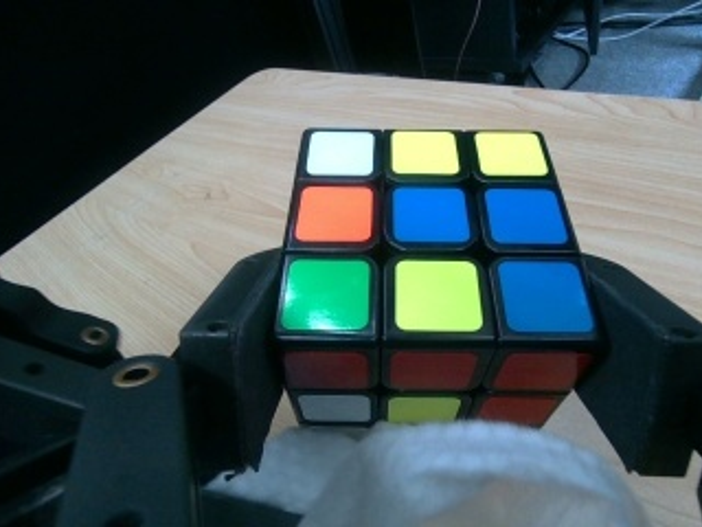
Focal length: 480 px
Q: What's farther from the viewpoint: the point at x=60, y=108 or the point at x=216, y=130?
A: point at x=60, y=108
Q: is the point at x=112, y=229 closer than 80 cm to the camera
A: Yes.
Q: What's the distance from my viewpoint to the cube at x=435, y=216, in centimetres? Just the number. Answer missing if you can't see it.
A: 8.3
